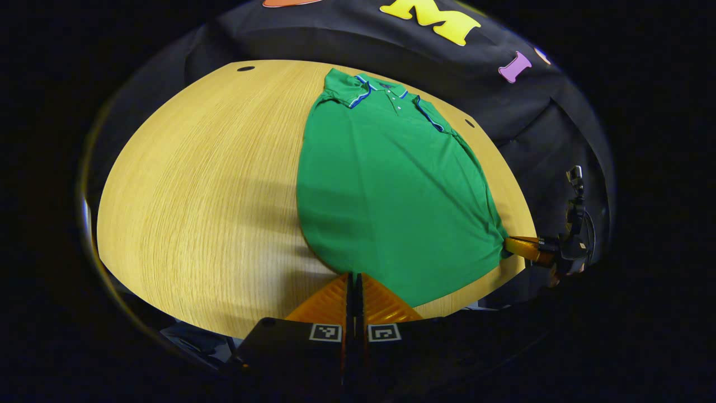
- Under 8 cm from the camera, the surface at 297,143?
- No
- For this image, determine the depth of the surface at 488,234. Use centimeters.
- 23.0 cm
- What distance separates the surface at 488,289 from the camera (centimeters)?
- 19.0 cm
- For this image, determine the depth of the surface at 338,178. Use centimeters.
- 18.8 cm
